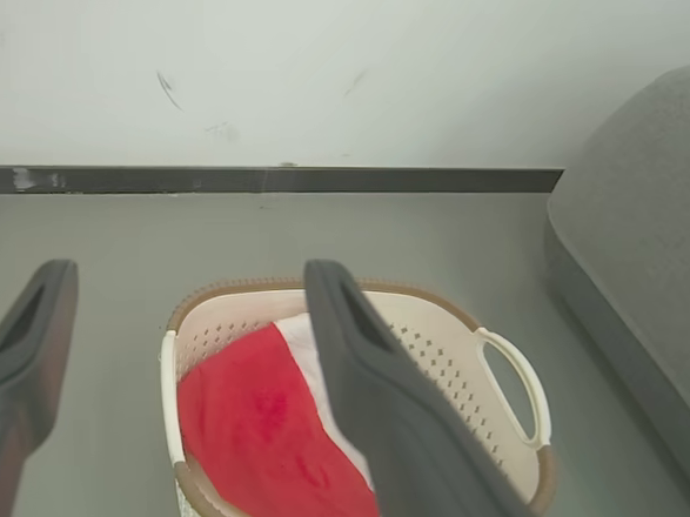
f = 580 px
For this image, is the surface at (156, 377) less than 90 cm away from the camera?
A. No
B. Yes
B. Yes

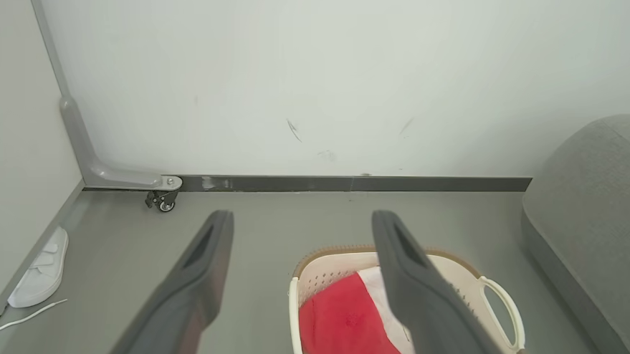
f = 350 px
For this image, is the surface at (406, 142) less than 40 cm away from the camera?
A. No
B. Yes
A. No

